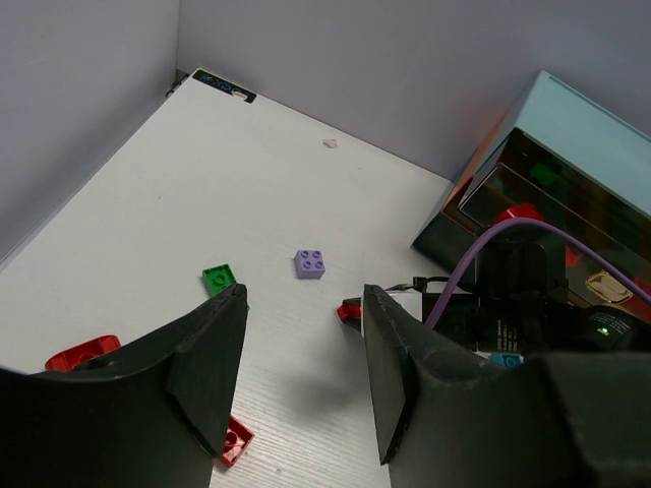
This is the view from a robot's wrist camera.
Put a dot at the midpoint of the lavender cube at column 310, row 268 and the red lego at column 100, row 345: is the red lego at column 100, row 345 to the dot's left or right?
Left.
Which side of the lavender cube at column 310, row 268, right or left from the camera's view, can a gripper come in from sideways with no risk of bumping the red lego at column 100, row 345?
Right.
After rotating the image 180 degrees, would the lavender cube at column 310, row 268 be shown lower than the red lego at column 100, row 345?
Yes.
